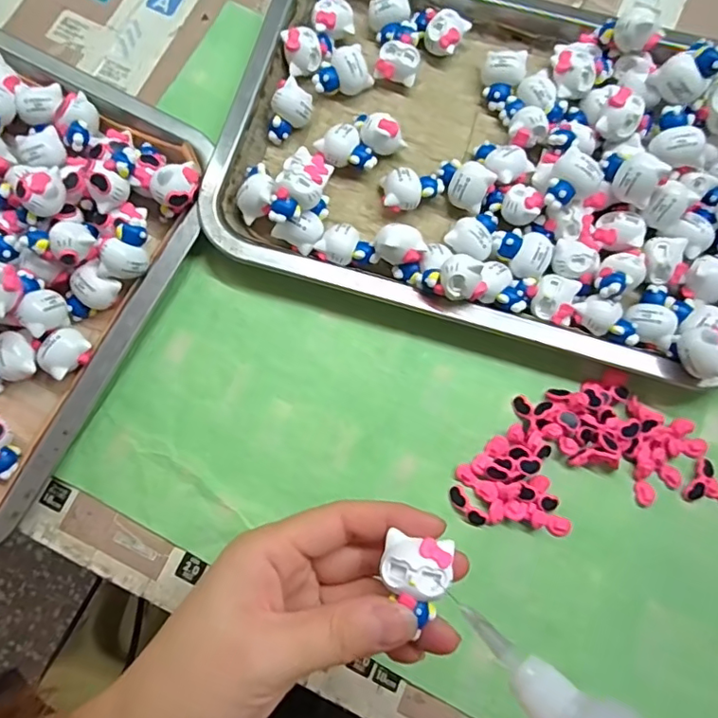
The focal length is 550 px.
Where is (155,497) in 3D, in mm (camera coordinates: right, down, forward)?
(-105, 72, 281)

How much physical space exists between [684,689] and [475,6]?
40.1cm

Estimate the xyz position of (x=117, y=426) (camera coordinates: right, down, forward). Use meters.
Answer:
(-0.130, 0.037, 0.290)

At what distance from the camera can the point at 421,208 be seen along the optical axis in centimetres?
32.2

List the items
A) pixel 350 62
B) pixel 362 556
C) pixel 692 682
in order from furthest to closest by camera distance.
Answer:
pixel 350 62, pixel 692 682, pixel 362 556

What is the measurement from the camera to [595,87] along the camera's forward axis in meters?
0.322

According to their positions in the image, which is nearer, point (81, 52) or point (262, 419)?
point (262, 419)

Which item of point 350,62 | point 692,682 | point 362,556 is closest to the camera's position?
point 362,556

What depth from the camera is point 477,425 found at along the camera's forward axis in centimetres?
29.7

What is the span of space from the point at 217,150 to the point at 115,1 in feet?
0.480

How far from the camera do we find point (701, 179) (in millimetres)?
307

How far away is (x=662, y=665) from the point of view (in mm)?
276

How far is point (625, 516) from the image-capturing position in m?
0.291

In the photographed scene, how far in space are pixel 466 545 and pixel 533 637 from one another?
0.053 metres

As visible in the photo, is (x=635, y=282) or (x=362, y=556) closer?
(x=362, y=556)

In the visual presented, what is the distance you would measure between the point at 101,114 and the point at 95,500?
219mm

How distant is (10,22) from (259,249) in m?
0.235

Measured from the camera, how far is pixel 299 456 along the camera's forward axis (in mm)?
291

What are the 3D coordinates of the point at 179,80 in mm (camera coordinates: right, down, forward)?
(-114, -176, 339)

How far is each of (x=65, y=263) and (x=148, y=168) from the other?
0.068 meters

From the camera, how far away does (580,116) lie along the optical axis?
1.072 feet

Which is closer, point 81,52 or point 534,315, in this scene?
point 534,315

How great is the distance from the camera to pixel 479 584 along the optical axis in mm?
278
